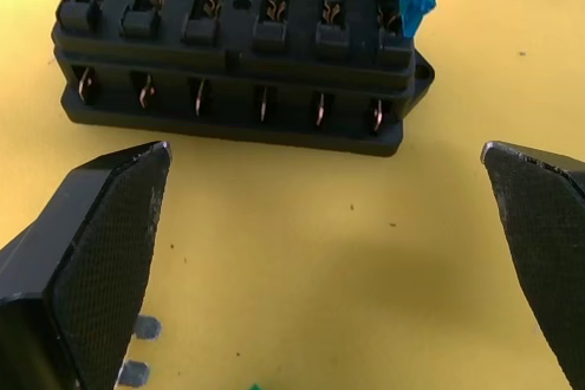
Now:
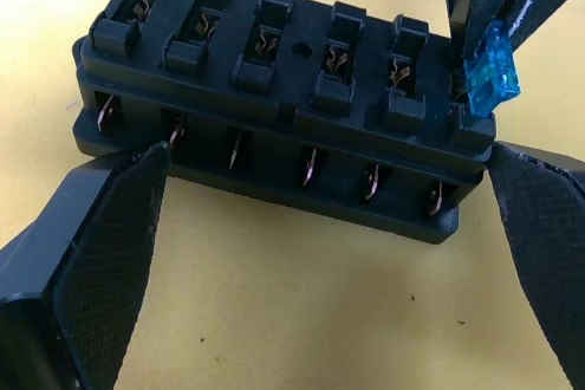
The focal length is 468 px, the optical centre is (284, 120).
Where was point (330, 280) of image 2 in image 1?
[294, 197]
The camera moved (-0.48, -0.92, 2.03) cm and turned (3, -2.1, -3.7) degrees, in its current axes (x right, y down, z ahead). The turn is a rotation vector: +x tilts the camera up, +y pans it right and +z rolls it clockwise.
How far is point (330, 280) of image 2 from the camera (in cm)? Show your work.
Match in image 1: (294, 197)
Lens distortion: small
With the camera's turn undone = (294, 197) rotated by (-3, 2.1, 3.7) degrees = (306, 224)
Shift in y = 224 - 280 = -56 px
Pixels from centre = 224 - 120 = 104 px
Depth = (focal length * move down - pixels from centre * move ahead) / shift = (468 * (-0.92) - 104 * 2.03) / (-56) = (-430.56 - 211.12) / (-56) = -641.68 / (-56) = 11.5 cm
